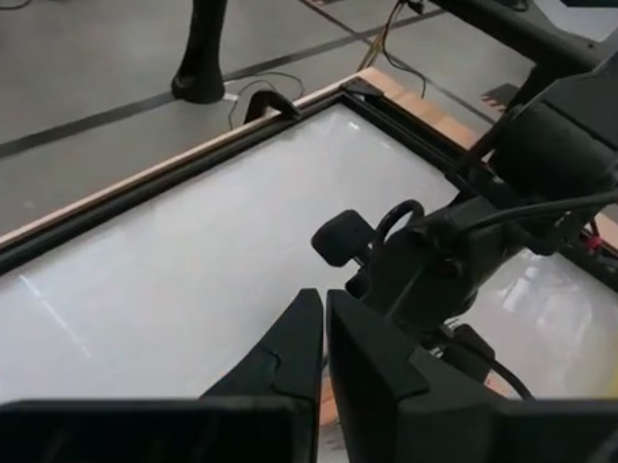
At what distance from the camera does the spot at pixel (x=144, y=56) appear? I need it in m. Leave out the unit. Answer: 2.252
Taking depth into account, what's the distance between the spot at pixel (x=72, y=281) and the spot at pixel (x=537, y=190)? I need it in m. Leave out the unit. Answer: 0.397
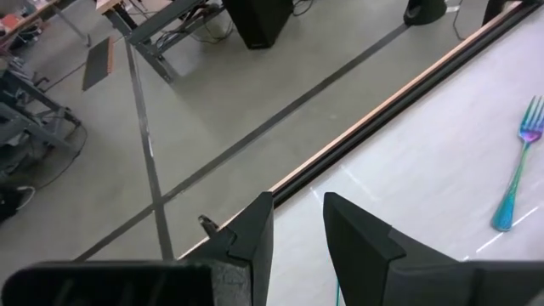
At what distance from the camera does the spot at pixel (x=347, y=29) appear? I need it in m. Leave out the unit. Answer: 2.166
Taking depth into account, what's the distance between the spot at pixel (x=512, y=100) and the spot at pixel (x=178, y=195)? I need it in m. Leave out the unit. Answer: 1.766
